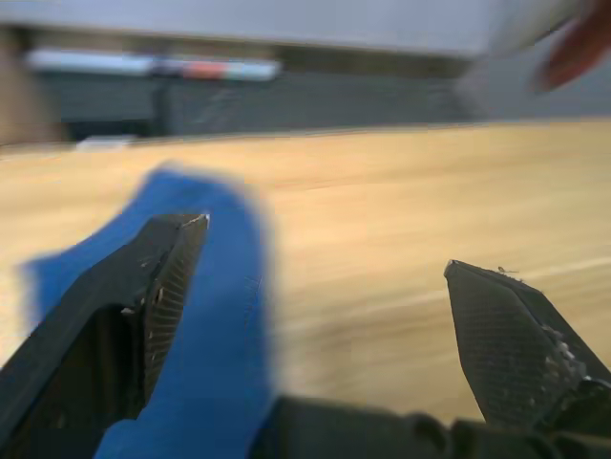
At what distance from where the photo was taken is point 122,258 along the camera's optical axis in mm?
70

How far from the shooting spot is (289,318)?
185 millimetres

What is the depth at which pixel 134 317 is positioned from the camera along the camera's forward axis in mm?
61

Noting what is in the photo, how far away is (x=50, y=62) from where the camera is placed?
0.915 m

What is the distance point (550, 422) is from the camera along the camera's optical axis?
6.3 centimetres

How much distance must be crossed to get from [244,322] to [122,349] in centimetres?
12.0

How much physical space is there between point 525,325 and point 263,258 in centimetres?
14.2

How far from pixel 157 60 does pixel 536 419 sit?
3.682 ft

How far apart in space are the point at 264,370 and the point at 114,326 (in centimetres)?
12.1

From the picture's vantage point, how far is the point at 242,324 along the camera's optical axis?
18.0 cm

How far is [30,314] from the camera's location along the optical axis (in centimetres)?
16.9

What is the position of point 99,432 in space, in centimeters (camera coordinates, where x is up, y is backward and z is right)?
(-3.5, -6.2, -3.5)

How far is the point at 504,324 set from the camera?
7.7 centimetres

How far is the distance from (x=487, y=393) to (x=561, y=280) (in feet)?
0.521

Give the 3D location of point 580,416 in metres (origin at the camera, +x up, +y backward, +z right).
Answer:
(-0.031, -0.060, 0.045)

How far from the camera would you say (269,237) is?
0.669 ft

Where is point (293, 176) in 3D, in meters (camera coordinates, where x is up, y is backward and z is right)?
(0.030, -0.225, -0.007)

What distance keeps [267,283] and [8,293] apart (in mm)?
122

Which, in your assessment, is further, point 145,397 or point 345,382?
point 345,382

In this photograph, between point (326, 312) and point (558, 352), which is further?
point (326, 312)

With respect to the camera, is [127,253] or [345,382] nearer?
[127,253]

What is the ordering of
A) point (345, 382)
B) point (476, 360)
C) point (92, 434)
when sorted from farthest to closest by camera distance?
point (345, 382) → point (476, 360) → point (92, 434)

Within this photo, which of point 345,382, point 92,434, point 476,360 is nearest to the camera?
point 92,434
